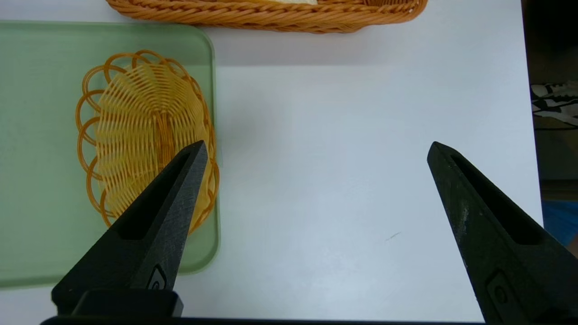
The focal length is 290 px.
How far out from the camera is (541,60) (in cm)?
119.5

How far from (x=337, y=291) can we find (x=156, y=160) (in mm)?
240

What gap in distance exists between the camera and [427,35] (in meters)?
0.365

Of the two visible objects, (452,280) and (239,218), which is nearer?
(239,218)

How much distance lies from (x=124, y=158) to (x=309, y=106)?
202 millimetres

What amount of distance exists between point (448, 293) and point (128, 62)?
0.446 meters

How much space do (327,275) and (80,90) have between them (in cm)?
33.3

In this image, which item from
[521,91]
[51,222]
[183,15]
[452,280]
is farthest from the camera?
[521,91]

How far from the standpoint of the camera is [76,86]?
0.309m

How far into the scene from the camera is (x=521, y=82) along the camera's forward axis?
375mm

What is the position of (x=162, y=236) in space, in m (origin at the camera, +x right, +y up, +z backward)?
(-0.034, -0.019, -0.077)

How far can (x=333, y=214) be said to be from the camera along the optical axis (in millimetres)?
332

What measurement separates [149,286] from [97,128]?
252mm

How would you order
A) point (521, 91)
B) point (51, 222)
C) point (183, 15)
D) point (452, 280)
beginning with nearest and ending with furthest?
1. point (183, 15)
2. point (51, 222)
3. point (452, 280)
4. point (521, 91)

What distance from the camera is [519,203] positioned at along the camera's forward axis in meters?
0.359

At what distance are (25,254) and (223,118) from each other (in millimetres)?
240

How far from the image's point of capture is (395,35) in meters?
0.360

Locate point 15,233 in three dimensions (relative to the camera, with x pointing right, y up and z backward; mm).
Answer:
(-277, -69, -291)

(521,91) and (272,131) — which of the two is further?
(521,91)

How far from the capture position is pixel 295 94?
0.339m

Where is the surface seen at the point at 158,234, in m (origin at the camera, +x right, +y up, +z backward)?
(-0.034, -0.018, -0.075)

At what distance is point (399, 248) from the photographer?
1.105 ft

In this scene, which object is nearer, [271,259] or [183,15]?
[183,15]
